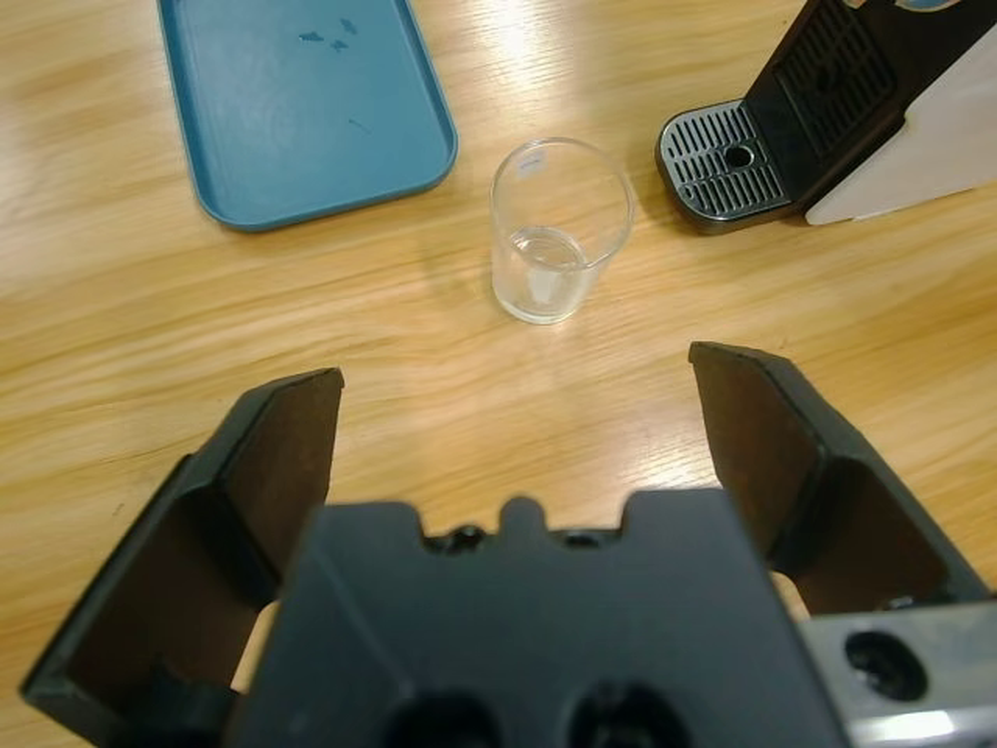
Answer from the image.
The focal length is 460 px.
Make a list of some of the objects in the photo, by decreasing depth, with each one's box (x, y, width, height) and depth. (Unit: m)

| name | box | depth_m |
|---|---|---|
| clear glass cup | [491, 137, 143, 187] | 0.316 |
| blue tray | [159, 0, 297, 231] | 0.313 |
| black coffee machine | [656, 0, 341, 234] | 0.241 |

